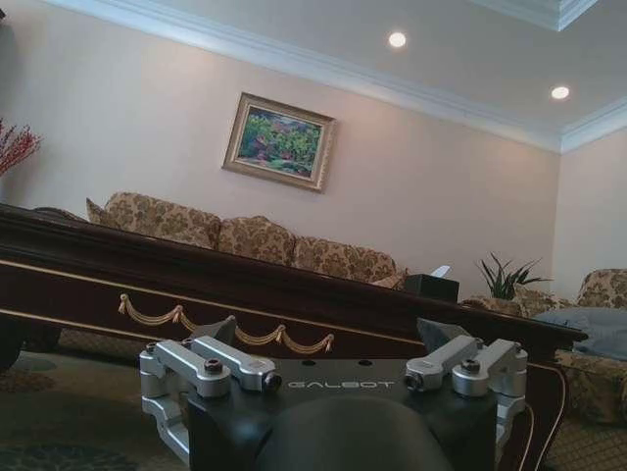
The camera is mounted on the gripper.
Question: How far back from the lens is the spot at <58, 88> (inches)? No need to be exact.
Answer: About 110 inches.

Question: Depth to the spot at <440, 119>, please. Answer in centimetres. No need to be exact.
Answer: About 340 centimetres.

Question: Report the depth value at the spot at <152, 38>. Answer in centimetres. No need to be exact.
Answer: About 299 centimetres.

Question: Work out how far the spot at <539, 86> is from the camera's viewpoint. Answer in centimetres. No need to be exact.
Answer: About 308 centimetres.

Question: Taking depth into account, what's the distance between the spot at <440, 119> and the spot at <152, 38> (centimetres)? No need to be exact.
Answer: About 249 centimetres.

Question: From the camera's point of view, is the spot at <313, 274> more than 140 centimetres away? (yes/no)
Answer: No.

